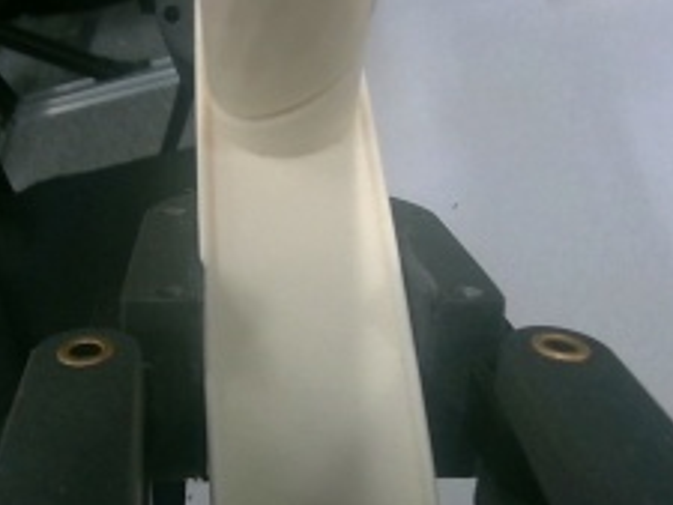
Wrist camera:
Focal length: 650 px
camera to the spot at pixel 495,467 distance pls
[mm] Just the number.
78
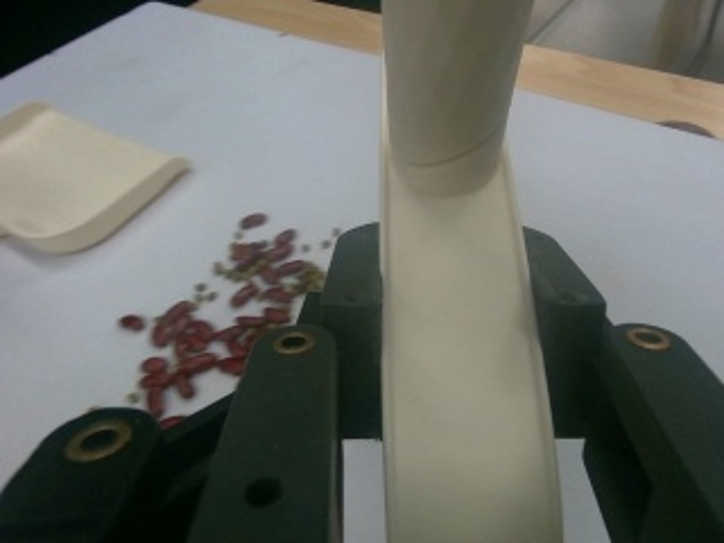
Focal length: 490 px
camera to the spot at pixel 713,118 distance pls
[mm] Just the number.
327
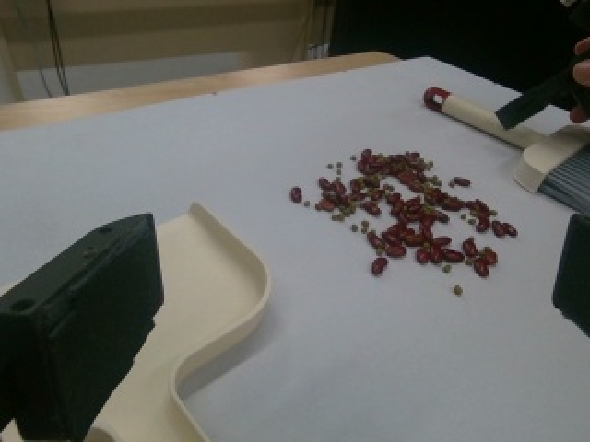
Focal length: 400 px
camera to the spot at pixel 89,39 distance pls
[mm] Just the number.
1352
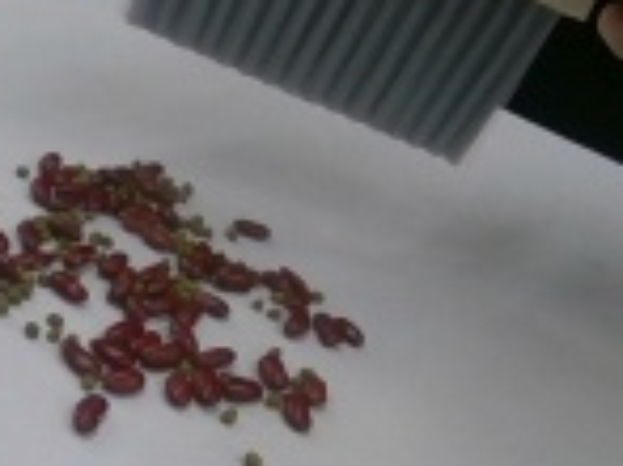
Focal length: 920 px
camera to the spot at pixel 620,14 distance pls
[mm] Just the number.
397
